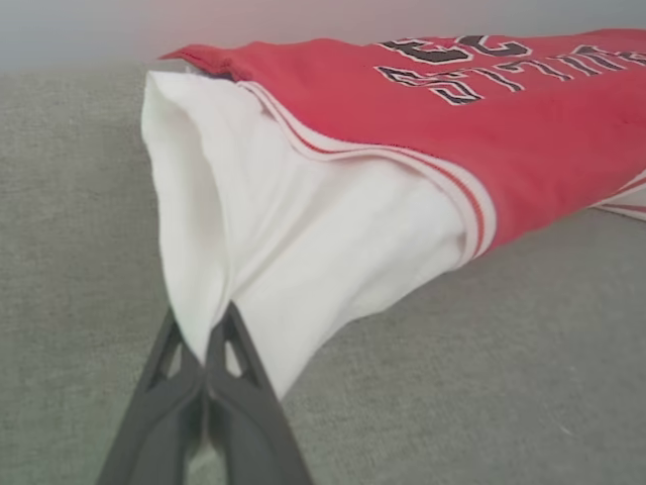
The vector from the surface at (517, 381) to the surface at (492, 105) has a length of 4.9 inches.
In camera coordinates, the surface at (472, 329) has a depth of 9.1 inches.
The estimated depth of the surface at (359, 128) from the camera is 8.7 inches.
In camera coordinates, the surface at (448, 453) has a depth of 8.0 inches.
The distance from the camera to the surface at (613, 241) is 11.0 inches.
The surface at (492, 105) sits 10.0 inches from the camera.
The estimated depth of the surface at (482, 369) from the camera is 8.8 inches.
